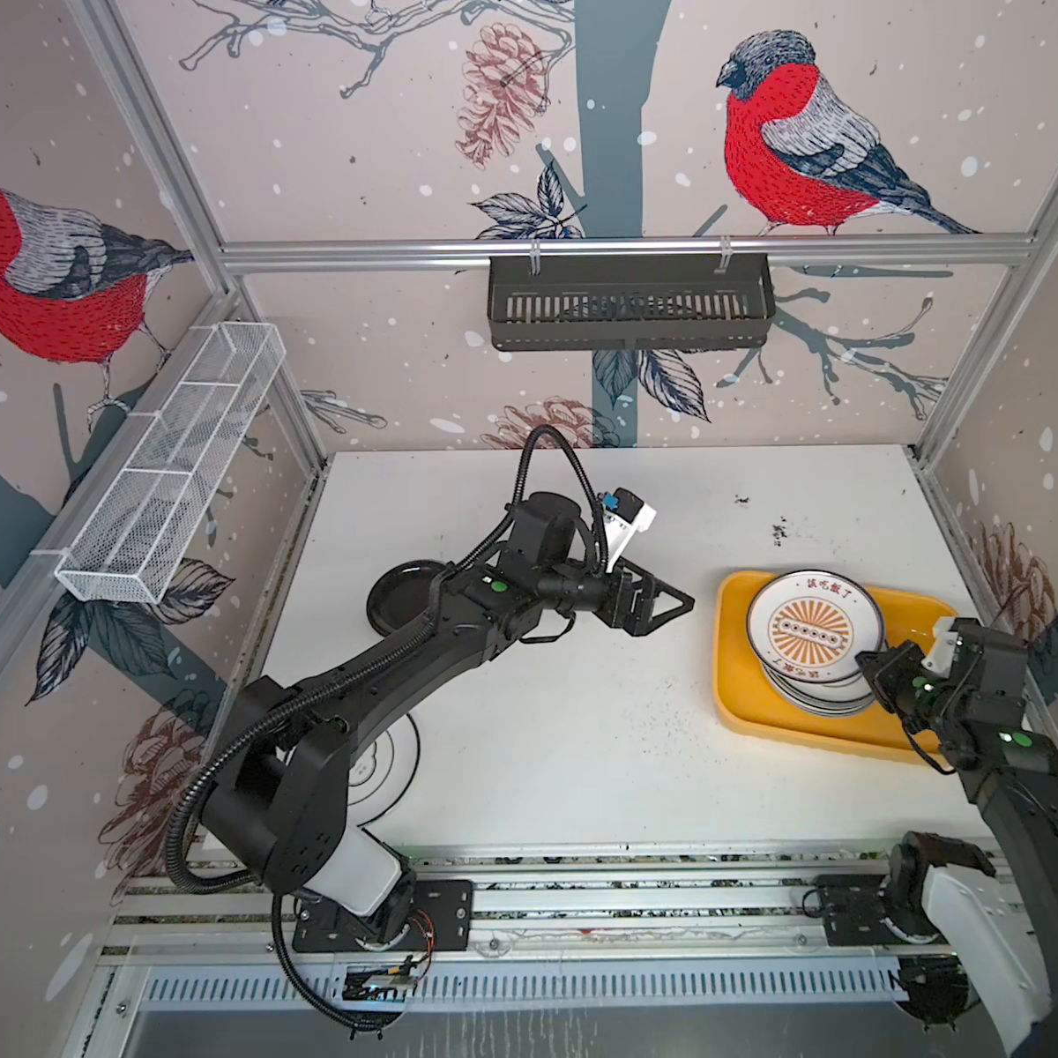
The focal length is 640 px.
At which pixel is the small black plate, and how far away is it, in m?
(389, 591), 1.020 m
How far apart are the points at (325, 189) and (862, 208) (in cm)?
76.2
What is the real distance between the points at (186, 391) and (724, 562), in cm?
82.1
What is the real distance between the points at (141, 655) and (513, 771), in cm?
49.4
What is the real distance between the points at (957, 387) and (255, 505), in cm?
127.6
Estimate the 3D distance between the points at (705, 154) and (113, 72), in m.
0.73
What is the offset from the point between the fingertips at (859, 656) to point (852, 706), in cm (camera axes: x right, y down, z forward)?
-0.2, 7.1, 1.7
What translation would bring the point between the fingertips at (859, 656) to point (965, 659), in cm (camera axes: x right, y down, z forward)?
2.6, -4.1, -19.4
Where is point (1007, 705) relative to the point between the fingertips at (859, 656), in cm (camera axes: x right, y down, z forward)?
5.0, -0.3, -22.0
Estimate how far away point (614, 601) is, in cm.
69.5
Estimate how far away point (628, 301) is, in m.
1.05
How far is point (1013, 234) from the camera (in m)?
0.93
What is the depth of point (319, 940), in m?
0.73
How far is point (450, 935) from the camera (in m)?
0.73
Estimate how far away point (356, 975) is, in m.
0.72
